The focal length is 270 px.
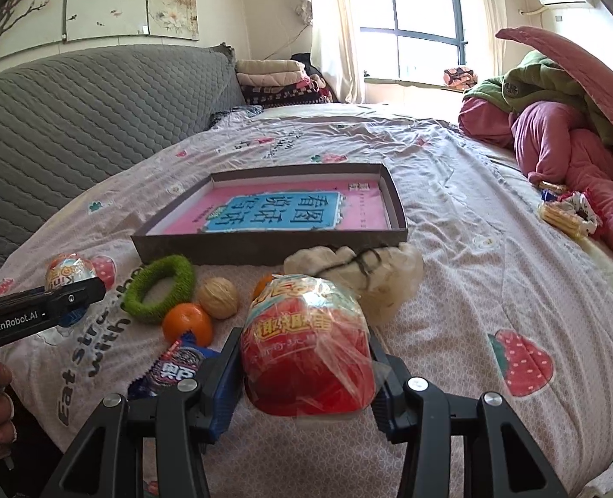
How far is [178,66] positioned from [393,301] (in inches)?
59.96

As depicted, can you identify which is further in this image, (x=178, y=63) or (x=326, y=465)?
(x=178, y=63)

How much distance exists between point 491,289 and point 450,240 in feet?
0.274

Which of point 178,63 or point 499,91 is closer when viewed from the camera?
point 499,91

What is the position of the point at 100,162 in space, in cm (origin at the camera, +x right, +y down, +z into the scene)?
(-70.0, -30.9, 66.9)

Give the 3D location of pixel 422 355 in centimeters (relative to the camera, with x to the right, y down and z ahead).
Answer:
(7.8, 7.0, 15.5)

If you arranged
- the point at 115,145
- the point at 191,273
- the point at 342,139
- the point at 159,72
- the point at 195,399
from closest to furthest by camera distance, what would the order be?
the point at 195,399 → the point at 191,273 → the point at 342,139 → the point at 115,145 → the point at 159,72

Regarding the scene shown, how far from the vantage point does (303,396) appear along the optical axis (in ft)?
0.246

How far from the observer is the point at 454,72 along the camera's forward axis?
206.4 centimetres

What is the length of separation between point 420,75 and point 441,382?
3777 millimetres

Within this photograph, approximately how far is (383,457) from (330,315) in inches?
3.72

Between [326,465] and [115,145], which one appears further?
[115,145]

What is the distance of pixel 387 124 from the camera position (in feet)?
2.664

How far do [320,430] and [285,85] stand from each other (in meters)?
2.102

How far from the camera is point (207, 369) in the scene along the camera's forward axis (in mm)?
82

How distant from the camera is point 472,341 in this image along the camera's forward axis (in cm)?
15.1

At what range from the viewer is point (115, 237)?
1.135 ft

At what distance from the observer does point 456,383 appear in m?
0.133

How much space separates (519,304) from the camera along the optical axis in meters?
0.178

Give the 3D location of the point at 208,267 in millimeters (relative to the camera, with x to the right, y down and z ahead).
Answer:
(-101, 18, 259)

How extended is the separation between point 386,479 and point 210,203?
408 millimetres

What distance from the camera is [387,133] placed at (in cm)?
69.5

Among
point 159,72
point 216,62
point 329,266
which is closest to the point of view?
point 329,266
